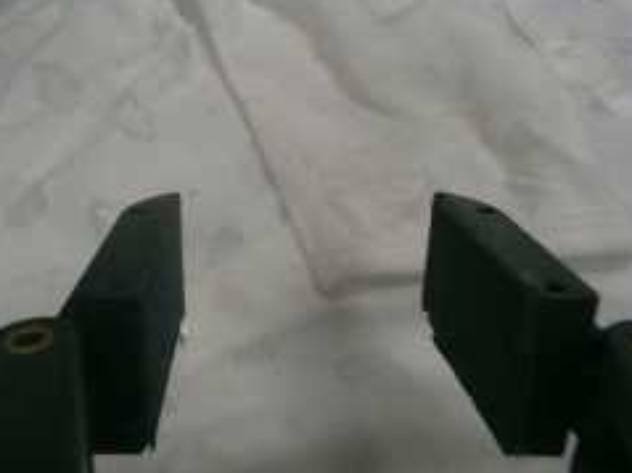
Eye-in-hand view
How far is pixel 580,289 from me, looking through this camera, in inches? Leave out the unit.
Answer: 2.9
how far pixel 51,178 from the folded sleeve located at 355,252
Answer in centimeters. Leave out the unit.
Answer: 8.5
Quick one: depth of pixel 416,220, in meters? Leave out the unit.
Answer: 0.148
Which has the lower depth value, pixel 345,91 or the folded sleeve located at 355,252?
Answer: folded sleeve located at 355,252
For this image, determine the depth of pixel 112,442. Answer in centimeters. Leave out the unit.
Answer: 7.2
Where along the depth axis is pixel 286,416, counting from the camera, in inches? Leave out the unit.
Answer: 4.9
